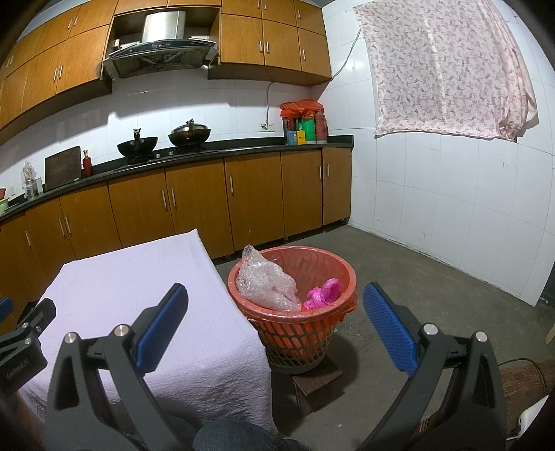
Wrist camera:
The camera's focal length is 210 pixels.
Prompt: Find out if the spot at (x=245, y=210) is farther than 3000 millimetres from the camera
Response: No

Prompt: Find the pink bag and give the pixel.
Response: (x=322, y=293)

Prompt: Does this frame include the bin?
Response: Yes

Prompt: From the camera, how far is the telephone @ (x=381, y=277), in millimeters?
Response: Can't see any telephone

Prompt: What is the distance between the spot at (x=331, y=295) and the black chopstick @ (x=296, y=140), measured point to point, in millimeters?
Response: No black chopstick in view

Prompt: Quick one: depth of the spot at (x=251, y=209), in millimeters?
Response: About 1434 millimetres

